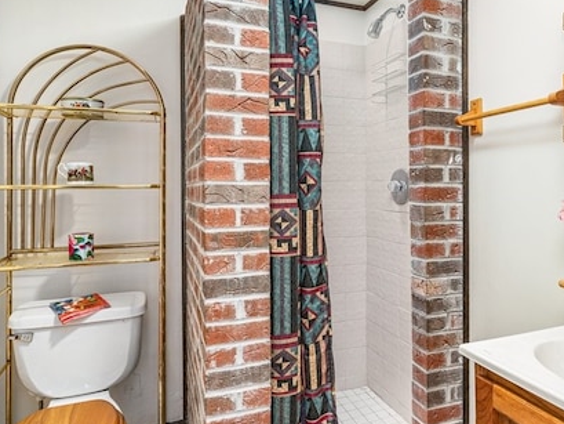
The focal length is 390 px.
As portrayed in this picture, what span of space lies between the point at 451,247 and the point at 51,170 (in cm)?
193

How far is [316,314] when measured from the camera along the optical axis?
1533 millimetres

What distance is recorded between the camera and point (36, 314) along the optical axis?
1757 millimetres

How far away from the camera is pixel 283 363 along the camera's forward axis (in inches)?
57.0

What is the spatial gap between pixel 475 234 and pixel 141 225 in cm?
162

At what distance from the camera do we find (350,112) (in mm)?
2442

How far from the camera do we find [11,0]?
190 cm

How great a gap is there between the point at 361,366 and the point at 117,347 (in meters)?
1.47

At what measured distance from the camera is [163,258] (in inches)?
70.4

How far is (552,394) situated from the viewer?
34.1 inches

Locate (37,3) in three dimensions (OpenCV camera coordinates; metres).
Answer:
(-1.19, -1.02, 1.93)

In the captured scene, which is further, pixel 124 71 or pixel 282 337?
pixel 124 71

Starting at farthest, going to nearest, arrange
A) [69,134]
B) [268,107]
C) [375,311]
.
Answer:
1. [375,311]
2. [69,134]
3. [268,107]

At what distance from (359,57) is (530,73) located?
1255 millimetres

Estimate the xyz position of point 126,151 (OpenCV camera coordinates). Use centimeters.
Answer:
(-80, -32, 207)

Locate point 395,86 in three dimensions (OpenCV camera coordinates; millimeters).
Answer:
(649, -719, 2180)

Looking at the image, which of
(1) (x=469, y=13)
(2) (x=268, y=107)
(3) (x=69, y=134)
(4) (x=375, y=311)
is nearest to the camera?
(2) (x=268, y=107)

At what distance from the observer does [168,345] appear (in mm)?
2173

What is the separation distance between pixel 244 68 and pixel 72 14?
1.29 meters

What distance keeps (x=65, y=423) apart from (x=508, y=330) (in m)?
1.72

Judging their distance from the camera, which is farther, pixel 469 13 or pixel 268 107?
pixel 469 13

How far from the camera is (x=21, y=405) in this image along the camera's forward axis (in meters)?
2.04

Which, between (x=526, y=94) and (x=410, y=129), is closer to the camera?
(x=526, y=94)
